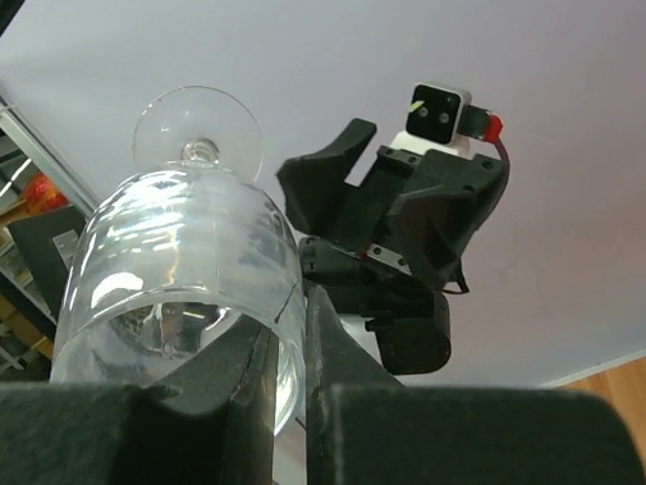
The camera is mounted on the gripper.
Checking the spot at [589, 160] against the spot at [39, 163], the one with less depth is the spot at [589, 160].
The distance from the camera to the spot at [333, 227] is 36.2 centimeters.
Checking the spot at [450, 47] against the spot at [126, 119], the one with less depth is the spot at [450, 47].
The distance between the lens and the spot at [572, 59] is 60.4 centimeters.
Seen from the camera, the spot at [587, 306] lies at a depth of 75.5 centimeters.
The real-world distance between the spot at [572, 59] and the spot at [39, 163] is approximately 82.5 centimeters.
